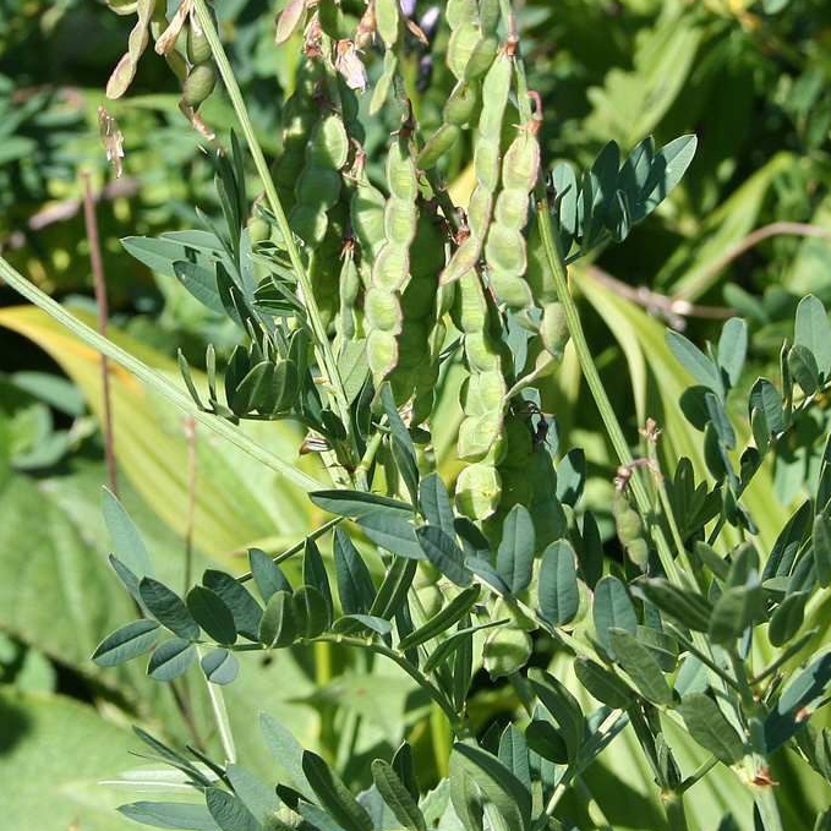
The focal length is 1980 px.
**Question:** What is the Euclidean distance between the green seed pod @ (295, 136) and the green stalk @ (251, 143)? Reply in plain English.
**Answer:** The distance is about 3.3 cm.

